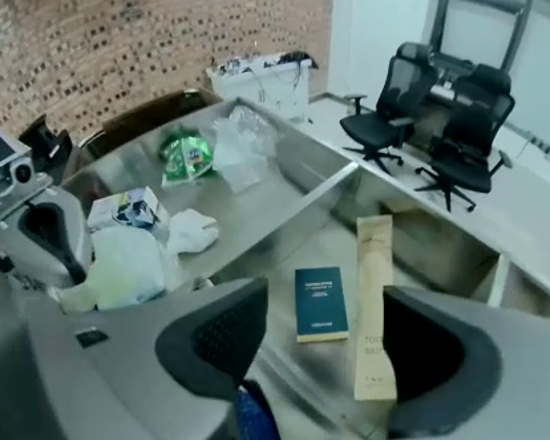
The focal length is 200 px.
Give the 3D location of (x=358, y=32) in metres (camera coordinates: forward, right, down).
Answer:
(1.697, 0.939, -2.372)

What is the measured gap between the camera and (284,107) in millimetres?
2045

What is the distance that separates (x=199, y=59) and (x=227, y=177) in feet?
6.97

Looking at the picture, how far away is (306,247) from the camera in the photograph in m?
0.27

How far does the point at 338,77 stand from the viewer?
241.9cm

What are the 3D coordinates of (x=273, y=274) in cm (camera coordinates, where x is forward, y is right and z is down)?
(25.5, -0.4, 6.8)

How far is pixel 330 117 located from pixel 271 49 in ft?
3.77

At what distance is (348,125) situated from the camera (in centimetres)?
141.3

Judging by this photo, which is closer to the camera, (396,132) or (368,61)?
(396,132)

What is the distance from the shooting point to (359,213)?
27.2 centimetres

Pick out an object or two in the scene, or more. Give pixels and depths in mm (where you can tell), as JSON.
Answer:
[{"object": "tan packet", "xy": [372, 306], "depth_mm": 186}, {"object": "teal box", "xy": [322, 303]}]

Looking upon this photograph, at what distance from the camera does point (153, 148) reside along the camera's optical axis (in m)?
0.37

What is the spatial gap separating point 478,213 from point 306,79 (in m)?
2.29

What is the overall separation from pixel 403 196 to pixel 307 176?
161mm

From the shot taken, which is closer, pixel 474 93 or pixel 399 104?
pixel 474 93

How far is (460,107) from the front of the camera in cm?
94.3

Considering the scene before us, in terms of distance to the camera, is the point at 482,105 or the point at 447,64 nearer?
the point at 482,105

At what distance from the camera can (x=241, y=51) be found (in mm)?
1754
